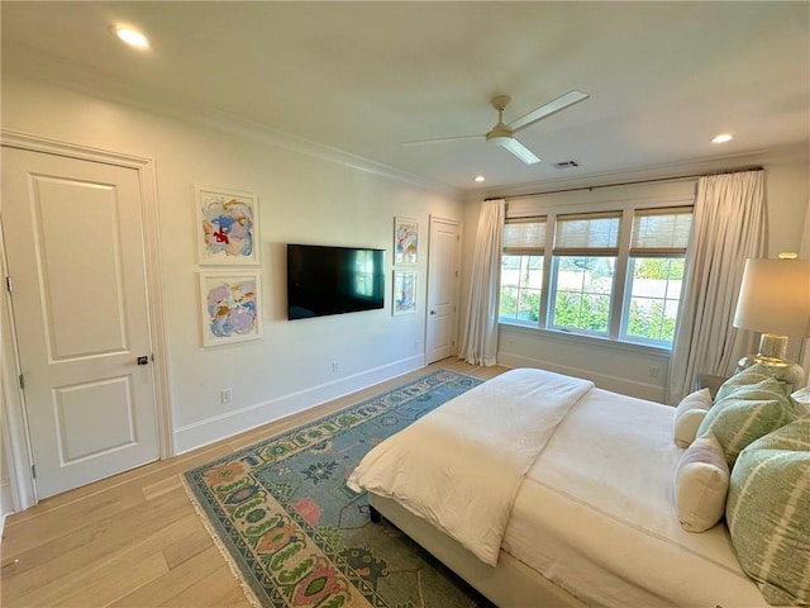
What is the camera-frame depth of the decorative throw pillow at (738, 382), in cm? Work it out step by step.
Edge pixels: (713, 400), (773, 373)
Physical size parallel to the image plane ≈ 35.5 cm
Size in pixels = √((773 - 713)² + (400 - 373)²) = 66 px
Focal length ≈ 320 px
Distance from the camera = focal length × physical size / size in pixels = 320 × 35.5 / 66 = 172.1 cm
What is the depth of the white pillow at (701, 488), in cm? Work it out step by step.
Edge pixels: (707, 433), (697, 533)
Physical size parallel to the image plane ≈ 35.9 cm
Size in pixels = √((707 - 697)² + (533 - 433)²) = 100 px
Distance from the camera = focal length × physical size / size in pixels = 320 × 35.9 / 100 = 114.9 cm
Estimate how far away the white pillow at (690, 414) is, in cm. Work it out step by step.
Edge pixels: (707, 388), (677, 447)
Physical size parallel to the image plane ≈ 35.3 cm
Size in pixels = √((707 - 677)² + (447 - 388)²) = 66 px
Distance from the camera = focal length × physical size / size in pixels = 320 × 35.3 / 66 = 171.2 cm
